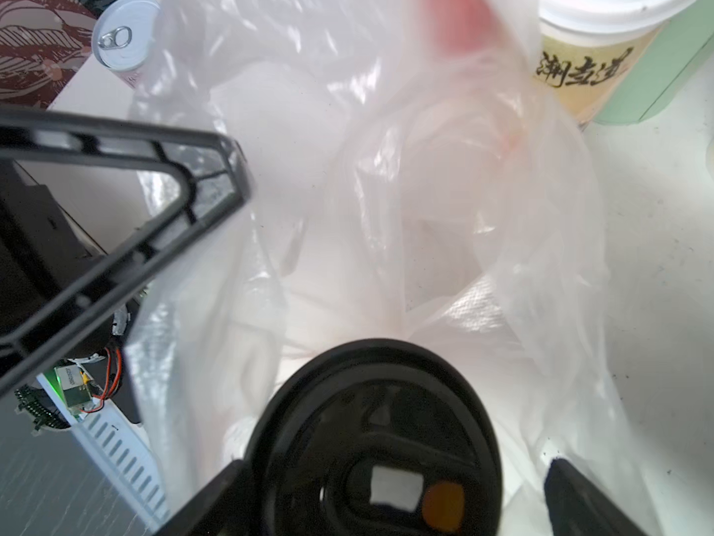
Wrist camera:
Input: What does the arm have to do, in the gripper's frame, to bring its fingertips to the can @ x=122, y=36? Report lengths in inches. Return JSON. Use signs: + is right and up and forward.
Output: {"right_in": -10.3, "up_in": 5.6, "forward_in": 12.2}
